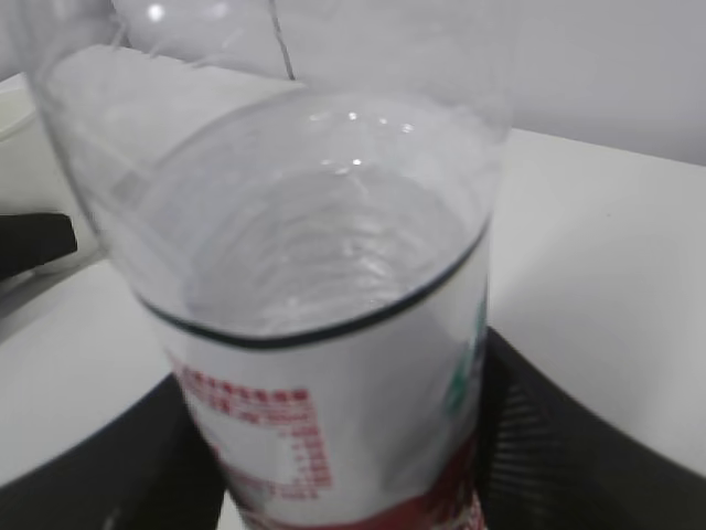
farther from lens, pixel (216,452) or pixel (494,203): Pixel (494,203).
measured depth of pixel (478,415): 3.9 in.
depth of pixel (17,423): 9.4 in.
distance from camera to pixel (110,467): 2.8 in.
straight-line distance pixel (542,175) to pixel (110,467): 10.5 in.
